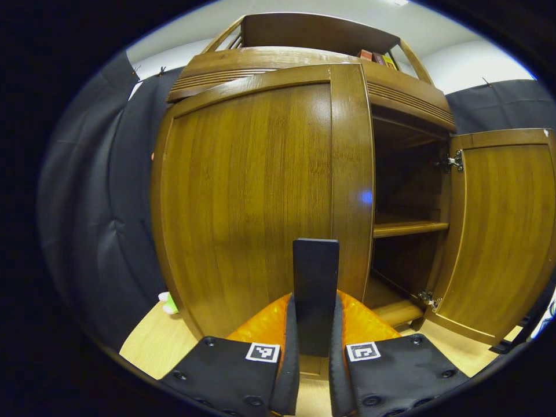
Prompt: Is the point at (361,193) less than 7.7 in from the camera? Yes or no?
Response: Yes.

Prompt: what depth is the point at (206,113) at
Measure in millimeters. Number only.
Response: 175

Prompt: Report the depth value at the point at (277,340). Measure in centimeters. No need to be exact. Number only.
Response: 7

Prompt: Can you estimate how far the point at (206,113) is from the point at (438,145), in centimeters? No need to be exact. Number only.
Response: 45

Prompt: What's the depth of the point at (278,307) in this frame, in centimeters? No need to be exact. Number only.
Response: 11

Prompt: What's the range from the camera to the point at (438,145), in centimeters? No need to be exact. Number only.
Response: 28

